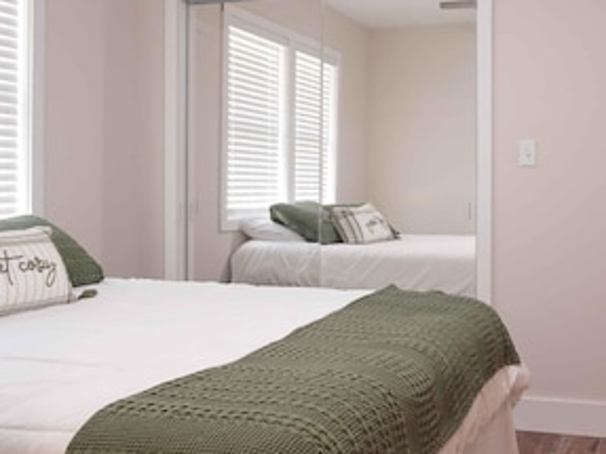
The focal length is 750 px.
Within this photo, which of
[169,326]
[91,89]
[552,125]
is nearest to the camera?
[169,326]

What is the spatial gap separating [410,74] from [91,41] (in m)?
1.47

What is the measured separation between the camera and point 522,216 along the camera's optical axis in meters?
3.15

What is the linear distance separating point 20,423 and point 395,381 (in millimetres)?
676

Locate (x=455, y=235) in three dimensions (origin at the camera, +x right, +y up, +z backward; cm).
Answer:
(70, -4, -339)

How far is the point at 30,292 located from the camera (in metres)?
2.49

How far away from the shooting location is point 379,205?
3.60 m

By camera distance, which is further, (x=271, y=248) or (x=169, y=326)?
(x=271, y=248)

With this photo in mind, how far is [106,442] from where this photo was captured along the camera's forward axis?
1.28 m

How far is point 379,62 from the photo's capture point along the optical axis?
139 inches

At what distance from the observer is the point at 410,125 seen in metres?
3.47

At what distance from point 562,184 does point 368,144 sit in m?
0.98

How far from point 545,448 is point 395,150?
148cm

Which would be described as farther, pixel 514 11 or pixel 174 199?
pixel 174 199

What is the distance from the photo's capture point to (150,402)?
1.39 metres

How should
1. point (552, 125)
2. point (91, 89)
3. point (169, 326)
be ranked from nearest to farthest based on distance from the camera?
point (169, 326) < point (552, 125) < point (91, 89)

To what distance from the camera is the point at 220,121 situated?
3.90 metres

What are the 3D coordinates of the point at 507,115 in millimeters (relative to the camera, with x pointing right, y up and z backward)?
(893, 488, -3150)

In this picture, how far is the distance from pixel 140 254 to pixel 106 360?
2232 mm

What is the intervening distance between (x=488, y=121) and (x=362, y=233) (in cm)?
85

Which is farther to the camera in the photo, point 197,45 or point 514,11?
point 197,45

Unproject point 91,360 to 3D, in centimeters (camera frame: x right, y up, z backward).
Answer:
(-46, -29, -179)

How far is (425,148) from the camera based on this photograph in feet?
11.3
